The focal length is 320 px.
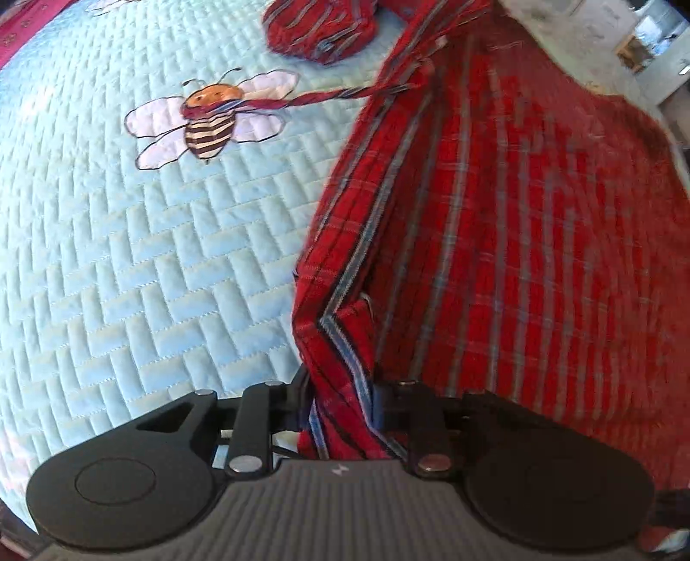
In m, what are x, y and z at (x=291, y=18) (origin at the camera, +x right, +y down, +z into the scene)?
(-0.050, -0.271, 0.236)

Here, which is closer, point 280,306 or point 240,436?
point 240,436

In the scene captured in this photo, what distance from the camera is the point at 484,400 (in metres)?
0.086

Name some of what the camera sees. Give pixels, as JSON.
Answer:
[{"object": "pale blue quilted bedspread", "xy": [129, 268]}, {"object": "red plaid shirt", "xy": [517, 225]}, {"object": "crumpled sleeve", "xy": [319, 30]}]

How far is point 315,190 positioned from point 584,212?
0.795 feet

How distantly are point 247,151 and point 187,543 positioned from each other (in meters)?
0.213

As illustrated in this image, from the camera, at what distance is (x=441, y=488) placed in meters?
0.051

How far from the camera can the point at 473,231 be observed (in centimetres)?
20.0

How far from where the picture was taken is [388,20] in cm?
27.7

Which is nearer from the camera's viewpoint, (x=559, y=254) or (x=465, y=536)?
(x=465, y=536)

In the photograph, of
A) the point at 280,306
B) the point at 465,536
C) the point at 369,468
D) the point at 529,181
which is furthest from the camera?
the point at 529,181

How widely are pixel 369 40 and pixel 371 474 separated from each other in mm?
350

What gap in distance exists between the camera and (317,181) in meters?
0.200

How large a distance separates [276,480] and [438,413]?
0.158 feet

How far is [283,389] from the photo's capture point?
102mm

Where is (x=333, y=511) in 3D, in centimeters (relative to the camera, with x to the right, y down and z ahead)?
(-0.2, 3.9, 4.7)

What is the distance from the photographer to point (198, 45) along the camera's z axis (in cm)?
21.9

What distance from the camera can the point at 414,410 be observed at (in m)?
0.085
